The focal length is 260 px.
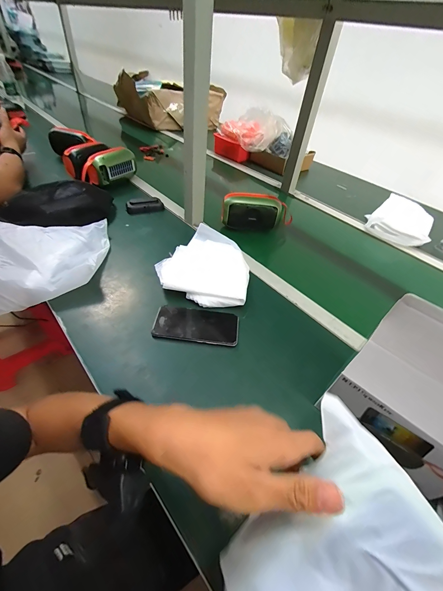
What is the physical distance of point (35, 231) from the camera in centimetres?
62.6

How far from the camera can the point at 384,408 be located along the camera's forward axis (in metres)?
0.316

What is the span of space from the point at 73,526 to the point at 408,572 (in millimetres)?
540

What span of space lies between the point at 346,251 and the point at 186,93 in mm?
710

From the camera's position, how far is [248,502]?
0.600 ft

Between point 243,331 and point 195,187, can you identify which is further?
point 195,187

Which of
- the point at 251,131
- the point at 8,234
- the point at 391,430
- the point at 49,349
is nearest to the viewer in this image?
the point at 391,430

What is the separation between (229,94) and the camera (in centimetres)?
199.6

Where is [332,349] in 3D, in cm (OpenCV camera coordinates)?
(19.1, 9.4, 44.8)

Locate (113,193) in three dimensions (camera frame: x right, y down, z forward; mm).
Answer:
(-354, -334, 847)

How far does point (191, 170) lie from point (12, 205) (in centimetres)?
47.9

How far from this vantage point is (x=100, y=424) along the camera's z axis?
0.245 m

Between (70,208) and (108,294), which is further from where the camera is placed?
(70,208)

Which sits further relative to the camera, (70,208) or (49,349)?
(49,349)

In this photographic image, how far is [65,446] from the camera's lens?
1.000 ft

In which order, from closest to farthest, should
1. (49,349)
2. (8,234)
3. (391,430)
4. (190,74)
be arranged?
(391,430), (190,74), (8,234), (49,349)

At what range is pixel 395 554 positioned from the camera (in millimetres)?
173

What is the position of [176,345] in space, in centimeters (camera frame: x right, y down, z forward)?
(-8.1, 8.8, 46.2)

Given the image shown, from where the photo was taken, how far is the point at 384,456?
0.670ft

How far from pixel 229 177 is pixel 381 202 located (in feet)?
2.383

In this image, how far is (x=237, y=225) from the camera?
738 mm

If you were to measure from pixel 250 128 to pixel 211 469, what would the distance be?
129.4 cm

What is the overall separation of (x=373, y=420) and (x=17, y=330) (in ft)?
5.350
